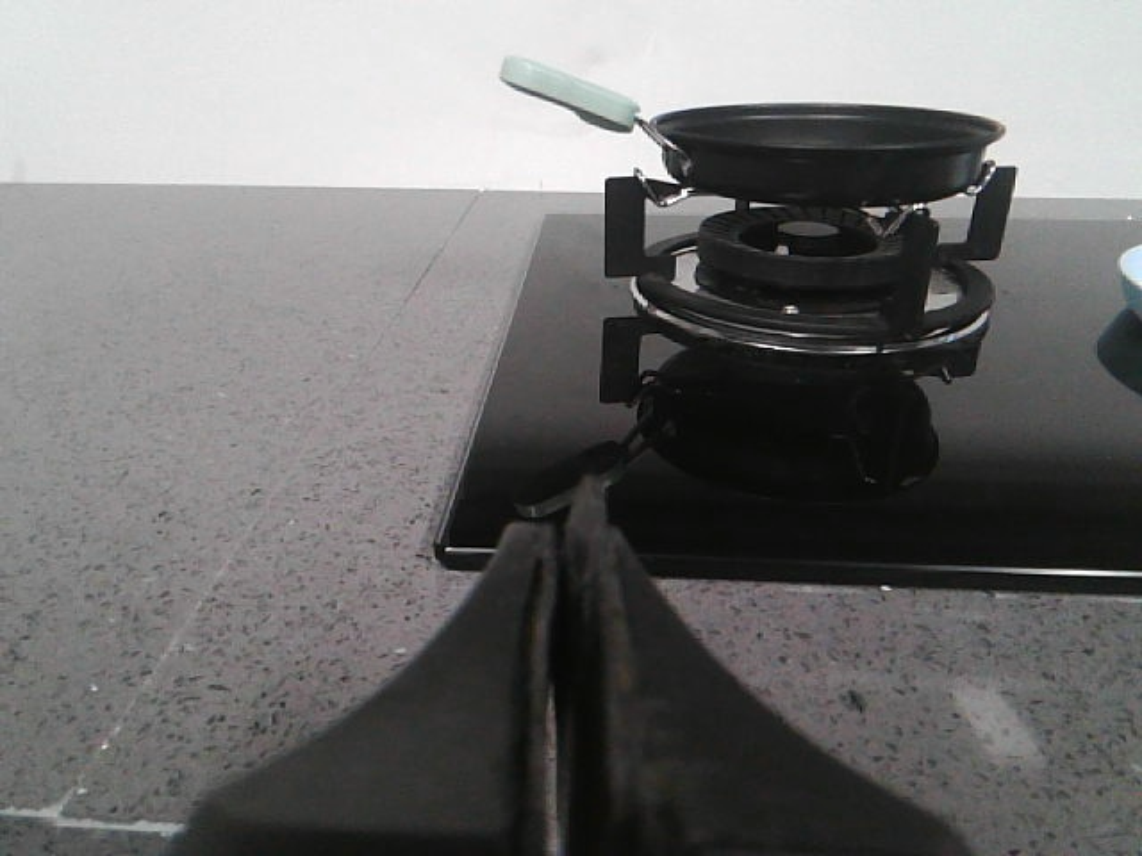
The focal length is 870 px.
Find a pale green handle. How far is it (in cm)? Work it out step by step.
Location: (600, 106)
Edge pixels: (503, 62), (634, 119)
Span in pixels = √((634 - 503)² + (119 - 62)²) = 143 px
True span ≈ 6.2 cm
Depth = focal length · true span / span in pixels = 870 · 6.2 / 143 = 37.7 cm
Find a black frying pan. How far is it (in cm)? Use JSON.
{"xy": [762, 152], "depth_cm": 36.6}
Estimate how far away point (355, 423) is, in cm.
33.4
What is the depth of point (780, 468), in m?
0.295
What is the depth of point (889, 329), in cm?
38.2
